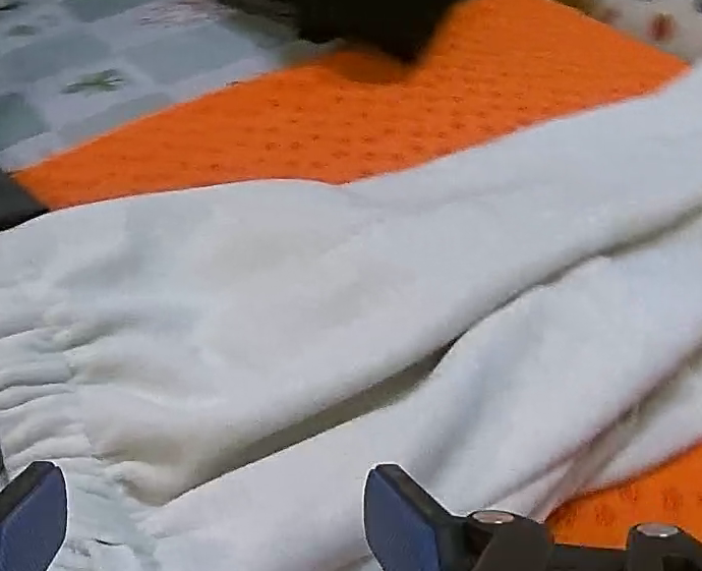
Report the depth value at the spot at pixel column 500, row 143. Roughly is fine.
Answer: roughly 0.46 m
distance from camera to the spot at pixel column 426, row 203? Roughly is fine.
Answer: roughly 0.40 m
For this image, determine the depth of the spot at pixel column 691, row 79. Roughly is fine.
Answer: roughly 0.53 m
Which is further off, the spot at pixel column 285, row 434 or the spot at pixel column 172, row 6?
Answer: the spot at pixel column 172, row 6
Is it the spot at pixel column 658, row 161 or the spot at pixel column 523, row 417 that's farther from the camera?
Answer: the spot at pixel column 658, row 161
